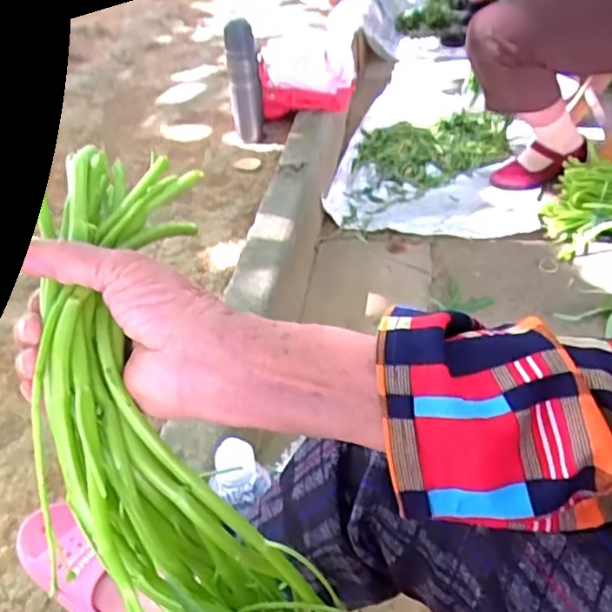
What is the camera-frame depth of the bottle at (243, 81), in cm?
140.5
